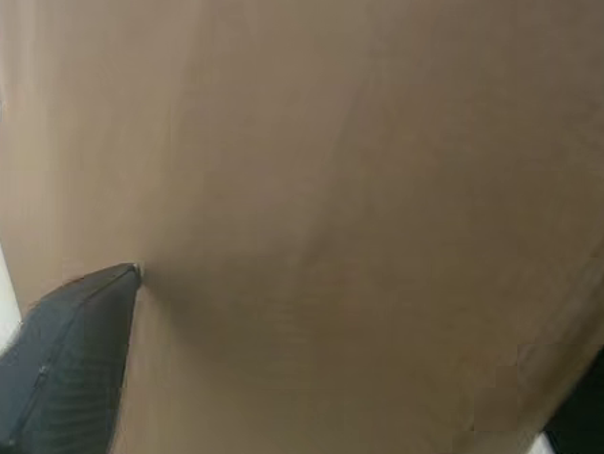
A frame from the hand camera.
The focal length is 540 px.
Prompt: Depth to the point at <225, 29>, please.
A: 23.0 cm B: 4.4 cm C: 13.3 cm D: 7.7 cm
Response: D: 7.7 cm

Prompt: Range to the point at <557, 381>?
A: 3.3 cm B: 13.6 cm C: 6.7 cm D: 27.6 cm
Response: C: 6.7 cm

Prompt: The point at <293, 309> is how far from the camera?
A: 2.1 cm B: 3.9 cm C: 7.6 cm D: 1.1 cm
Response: C: 7.6 cm

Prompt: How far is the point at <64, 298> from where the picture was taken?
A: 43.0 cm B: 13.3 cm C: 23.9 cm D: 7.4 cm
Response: D: 7.4 cm

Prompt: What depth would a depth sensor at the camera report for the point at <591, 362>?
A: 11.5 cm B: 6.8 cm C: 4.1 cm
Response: B: 6.8 cm

